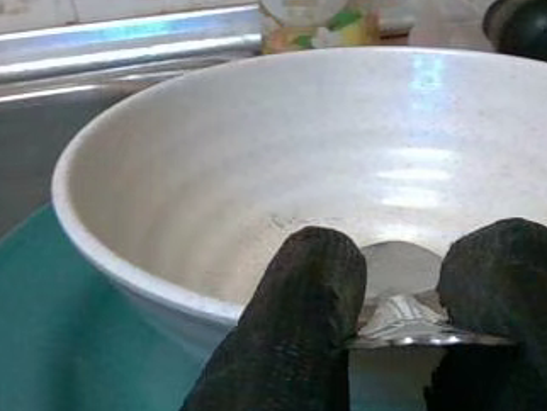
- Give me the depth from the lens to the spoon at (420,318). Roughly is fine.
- 9cm
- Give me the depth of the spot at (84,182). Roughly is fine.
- 17cm
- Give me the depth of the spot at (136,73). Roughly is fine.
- 51cm
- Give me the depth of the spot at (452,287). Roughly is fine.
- 9cm
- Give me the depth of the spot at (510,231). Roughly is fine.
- 9cm
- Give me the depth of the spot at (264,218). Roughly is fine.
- 23cm
